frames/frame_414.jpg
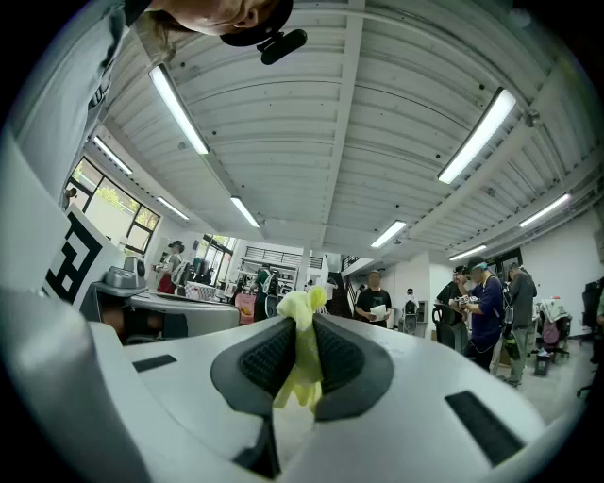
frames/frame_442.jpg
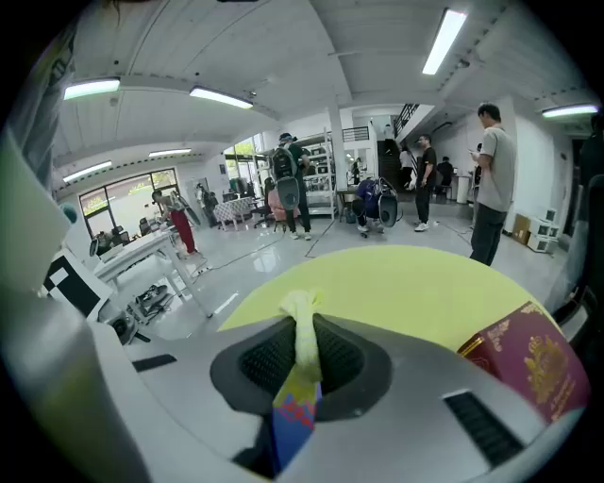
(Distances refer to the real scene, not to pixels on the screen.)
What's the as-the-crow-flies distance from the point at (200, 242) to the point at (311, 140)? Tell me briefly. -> roughly 3.7m
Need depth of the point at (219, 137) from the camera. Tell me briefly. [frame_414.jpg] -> It's 1.6m away.
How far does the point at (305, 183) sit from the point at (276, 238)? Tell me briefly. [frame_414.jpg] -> The distance is about 2.9m.
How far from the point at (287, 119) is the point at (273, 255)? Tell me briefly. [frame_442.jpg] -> Around 3.8m, point to point.
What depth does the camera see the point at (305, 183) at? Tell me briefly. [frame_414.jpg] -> Close to 2.4m.
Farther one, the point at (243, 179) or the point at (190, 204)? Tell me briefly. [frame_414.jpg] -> Probably the point at (190, 204).
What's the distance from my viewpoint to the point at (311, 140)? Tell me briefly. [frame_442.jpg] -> Maybe 2.9m.
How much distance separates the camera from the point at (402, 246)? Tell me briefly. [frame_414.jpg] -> Around 3.9m.
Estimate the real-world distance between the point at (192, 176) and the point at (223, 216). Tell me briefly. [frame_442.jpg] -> It comes to 3.0m.
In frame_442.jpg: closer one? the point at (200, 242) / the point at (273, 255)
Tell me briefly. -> The point at (273, 255) is nearer.
